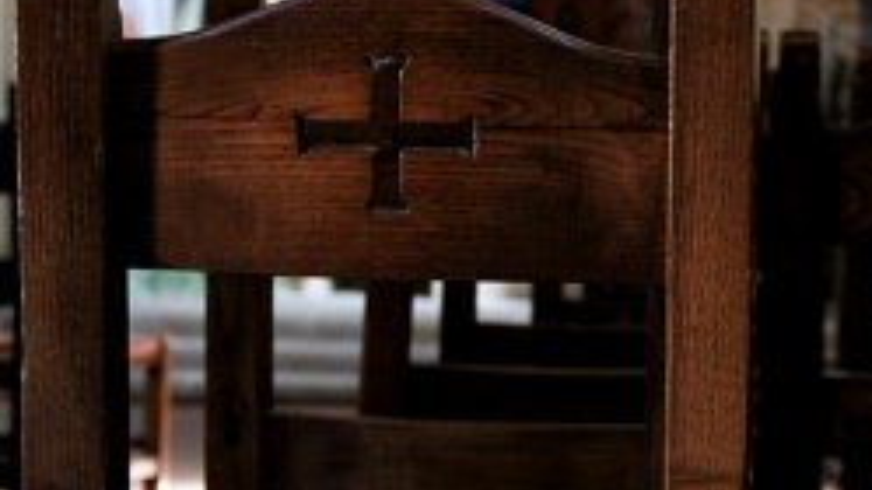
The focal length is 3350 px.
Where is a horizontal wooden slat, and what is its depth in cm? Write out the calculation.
Pixel: (443, 82)
Endpoints: (120, 117), (660, 159)
Span in pixels = √((660 − 120)² + (159 − 117)²) = 542 px
Physical span ≈ 33.7 cm
Distance = focal length × physical span ÷ span in pixels = 3350 × 33.7 ÷ 542 = 208.3 cm
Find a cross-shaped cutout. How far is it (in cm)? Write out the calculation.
Pixel: (386, 134)
Endpoints: (295, 131), (474, 141)
Span in pixels = √((474 − 295)² + (141 − 131)²) = 179 px
Physical span ≈ 11.2 cm
Distance = focal length × physical span ÷ span in pixels = 3350 × 11.2 ÷ 179 = 209.6 cm
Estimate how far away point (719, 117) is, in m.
2.07
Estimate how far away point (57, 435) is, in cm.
211.8
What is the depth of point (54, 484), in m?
2.12
